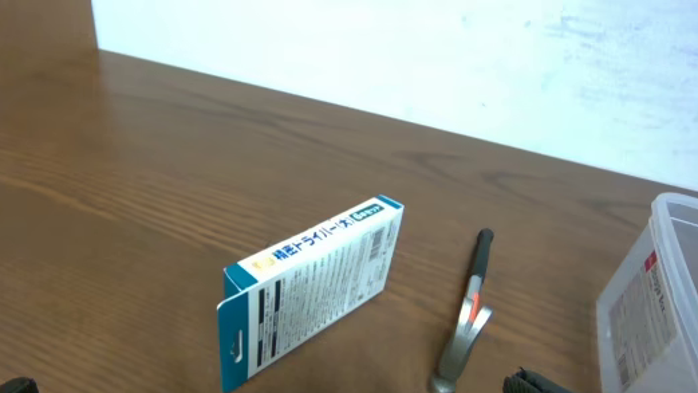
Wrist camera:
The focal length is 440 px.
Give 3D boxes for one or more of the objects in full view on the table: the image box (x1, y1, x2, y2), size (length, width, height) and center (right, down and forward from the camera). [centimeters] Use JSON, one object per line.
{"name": "blue and white box", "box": [217, 196, 403, 393], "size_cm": [14.1, 2.7, 7.8], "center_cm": [-2.5, 6.1, 27.2]}

